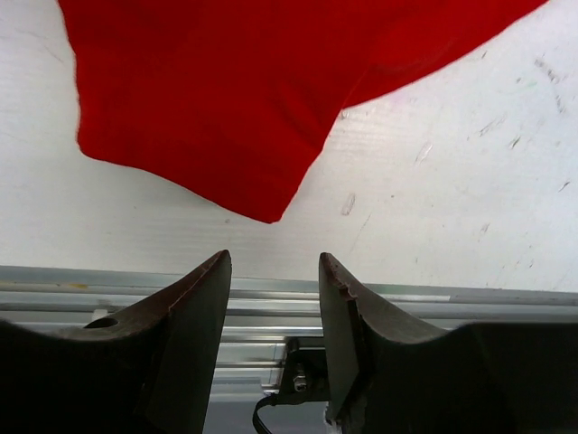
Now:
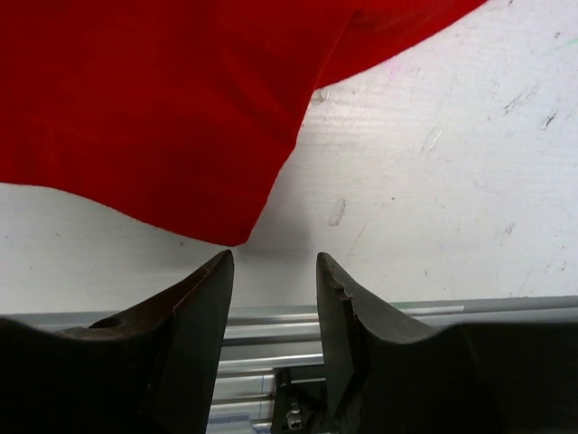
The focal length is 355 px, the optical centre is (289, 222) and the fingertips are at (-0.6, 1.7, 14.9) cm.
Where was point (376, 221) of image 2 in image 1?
[378, 213]
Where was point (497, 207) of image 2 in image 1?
[475, 209]
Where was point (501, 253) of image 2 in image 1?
[479, 248]
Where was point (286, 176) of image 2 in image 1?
[312, 173]
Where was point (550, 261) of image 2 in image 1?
[520, 258]
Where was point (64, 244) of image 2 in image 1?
[138, 215]
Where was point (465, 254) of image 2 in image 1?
[449, 247]
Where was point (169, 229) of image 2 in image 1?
[221, 208]
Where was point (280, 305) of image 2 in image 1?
[294, 279]
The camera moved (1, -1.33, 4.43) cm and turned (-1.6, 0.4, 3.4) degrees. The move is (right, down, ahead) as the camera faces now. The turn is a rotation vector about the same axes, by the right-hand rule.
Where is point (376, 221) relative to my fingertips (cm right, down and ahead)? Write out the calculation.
In image 1: (378, 213)
Lens distortion: small
Without the rotation = (378, 213) rotated by (1.6, -0.4, -3.4) degrees = (375, 198)
Parallax in y = 198 − 221 = -23 px
Pixels from centre = 198 − 222 = -24 px
Depth = (focal length × move down − pixels from centre × move ahead) ÷ parallax = (355 × (-1.33) − (-24) × 4.43) ÷ (-23) = (-472.15 − (-106.32)) ÷ (-23) = -365.83 ÷ (-23) = 15.9 cm
Right of the camera = (x − centre x) × depth ÷ focal length = (376 − 289) × 15.9 ÷ 355 = 3.9 cm
Down from the camera = (y − centre y) × depth ÷ focal length = (221 − 222) × 15.9 ÷ 355 = 0.0 cm
From the fingertips = (right, down, depth) − fingertips = (3.9, 0.0, 15.9) − (-0.6, 1.7, 14.9) = (4.5, -1.7, 1.0) cm
Would the fingertips close on that exact spot? no
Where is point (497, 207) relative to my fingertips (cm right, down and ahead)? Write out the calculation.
In image 1: (475, 209)
Lens distortion: small
Without the rotation = (475, 209) rotated by (1.6, -0.4, -3.4) degrees = (471, 188)
Parallax in x = 471 − 497 = -26 px
Pixels from centre = 471 − 289 = 182 px
Depth = (focal length × move right − pixels from centre × move ahead) ÷ parallax = (355 × 1 − 182 × 4.43) ÷ (-26) = (355 − 806.26) ÷ (-26) = -451.26 ÷ (-26) = 17.4 cm
Right of the camera = (x − centre x) × depth ÷ focal length = (497 − 289) × 17.4 ÷ 355 = 10.2 cm
Down from the camera = (y − centre y) × depth ÷ focal length = (207 − 222) × 17.4 ÷ 355 = -0.7 cm
From the fingertips = (right, down, depth) − fingertips = (10.2, -0.7, 17.4) − (-0.6, 1.7, 14.9) = (10.8, -2.4, 2.5) cm
Would the fingertips close on that exact spot? no
